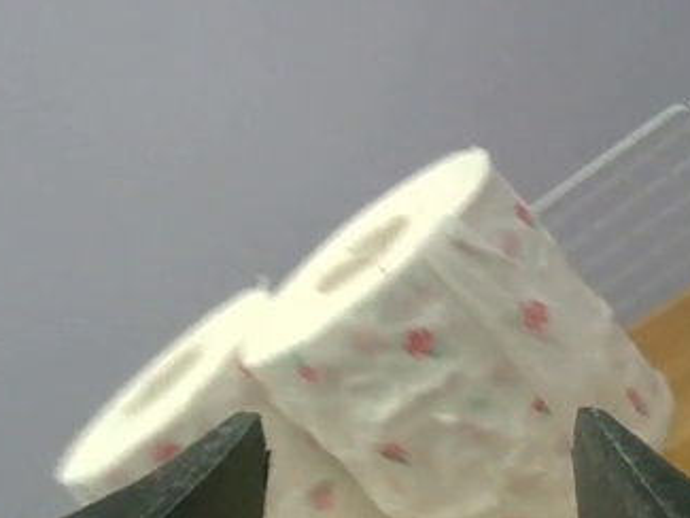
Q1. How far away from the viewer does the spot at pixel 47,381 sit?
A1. 0.578 m

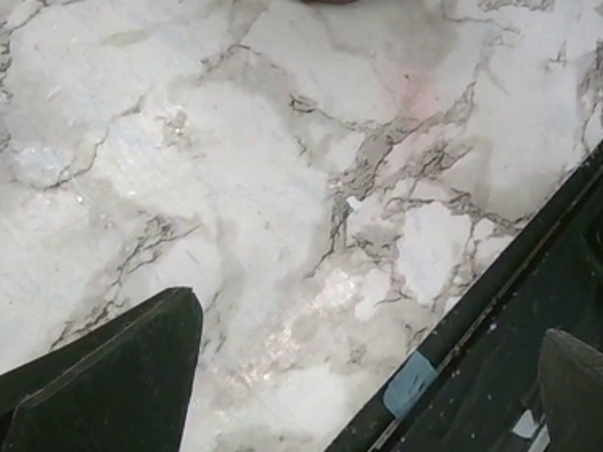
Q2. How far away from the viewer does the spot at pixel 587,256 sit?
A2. 0.364 m

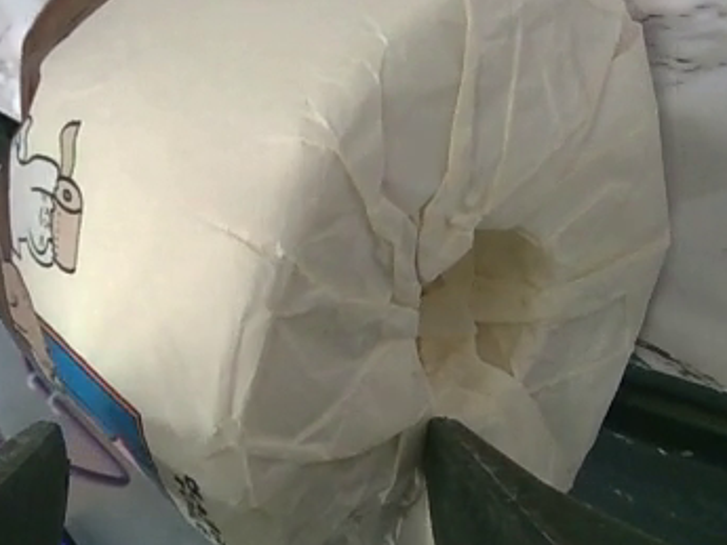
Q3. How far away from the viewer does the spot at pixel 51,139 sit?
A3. 0.146 m

